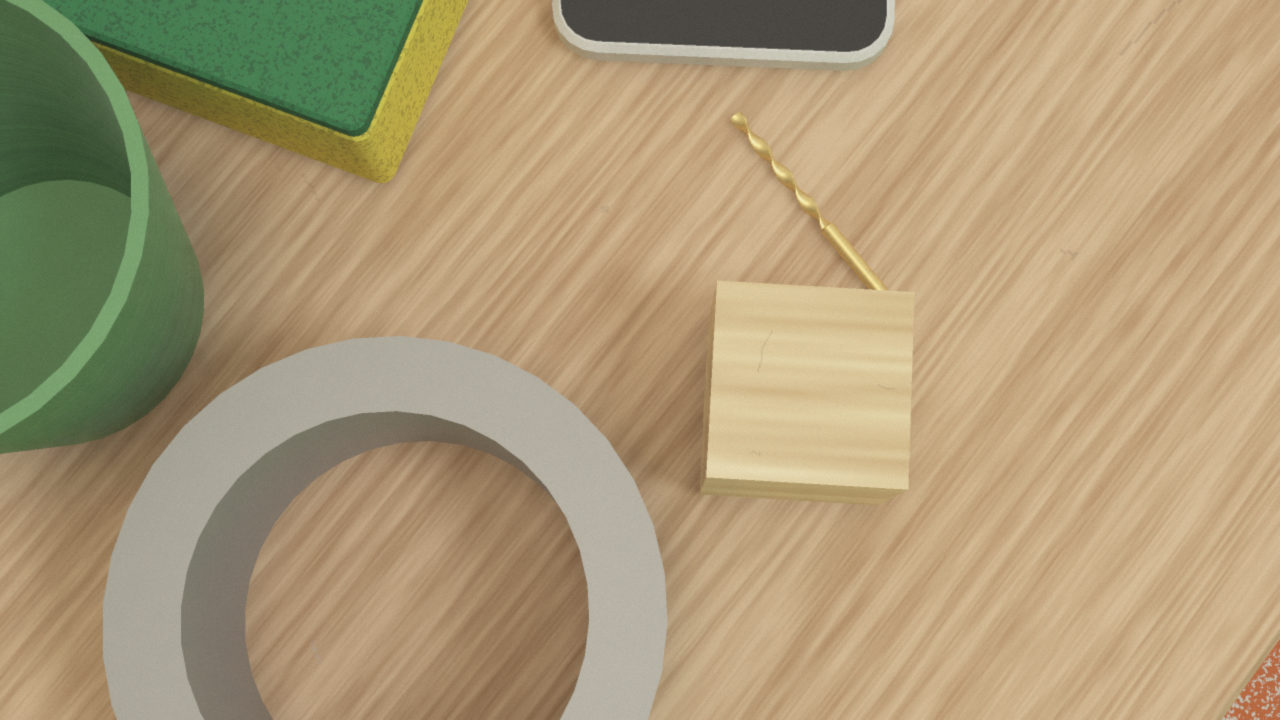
Q1. is the block at (x=807, y=393) more distant from the lens than the point at (x=322, y=215)
[1] No [2] Yes
A1. [1]

Q2. Which one is closer to the lens, the point at (x=634, y=514) or the point at (x=67, y=175), in this image?
[1] the point at (x=634, y=514) [2] the point at (x=67, y=175)
A2. [1]

Q3. What's the distance from my viewpoint to the point at (x=131, y=10)?
[1] 16.4 cm [2] 62.0 cm [3] 31.9 cm [4] 8.4 cm
A3. [3]

